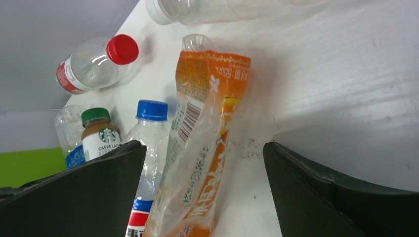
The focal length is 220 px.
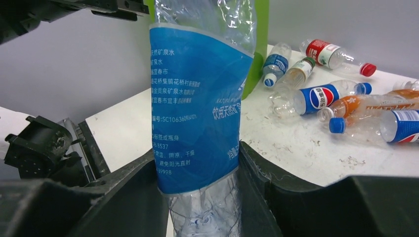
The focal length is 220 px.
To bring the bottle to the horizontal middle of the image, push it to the left.
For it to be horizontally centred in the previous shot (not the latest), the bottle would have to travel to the right.
